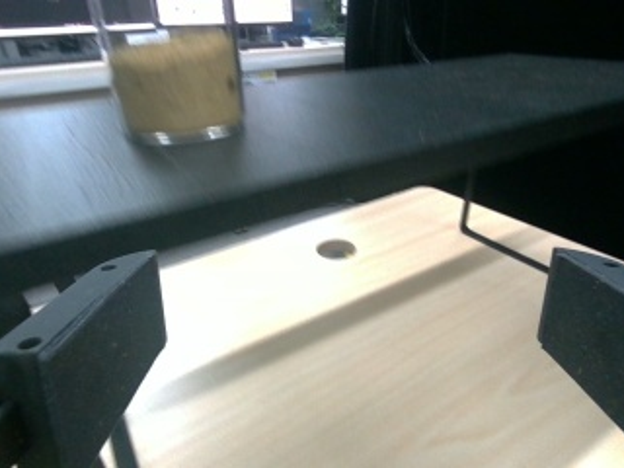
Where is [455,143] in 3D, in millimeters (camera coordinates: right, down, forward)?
(69, -44, 202)

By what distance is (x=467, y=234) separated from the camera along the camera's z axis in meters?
0.516

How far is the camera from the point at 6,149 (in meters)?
0.223

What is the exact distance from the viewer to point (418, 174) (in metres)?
0.196

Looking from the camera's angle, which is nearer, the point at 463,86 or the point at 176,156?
the point at 176,156

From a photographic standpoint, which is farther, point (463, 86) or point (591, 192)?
point (591, 192)

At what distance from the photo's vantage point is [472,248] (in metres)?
0.487

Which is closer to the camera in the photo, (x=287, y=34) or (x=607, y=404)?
(x=607, y=404)

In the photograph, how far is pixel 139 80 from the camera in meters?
0.194

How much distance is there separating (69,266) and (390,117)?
18.0 centimetres

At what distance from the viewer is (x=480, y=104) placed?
0.271 metres

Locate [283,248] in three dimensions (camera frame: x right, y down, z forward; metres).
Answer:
(-0.033, 0.017, 0.505)

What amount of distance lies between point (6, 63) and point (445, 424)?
1.867m

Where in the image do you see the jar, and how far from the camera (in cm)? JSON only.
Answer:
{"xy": [176, 78], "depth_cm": 19.0}

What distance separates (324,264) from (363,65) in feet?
4.636

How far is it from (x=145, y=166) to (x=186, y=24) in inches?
2.62

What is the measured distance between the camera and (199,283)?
17.56 inches

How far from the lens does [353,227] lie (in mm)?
545

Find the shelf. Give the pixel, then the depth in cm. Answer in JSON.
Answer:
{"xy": [344, 125], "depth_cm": 23.2}
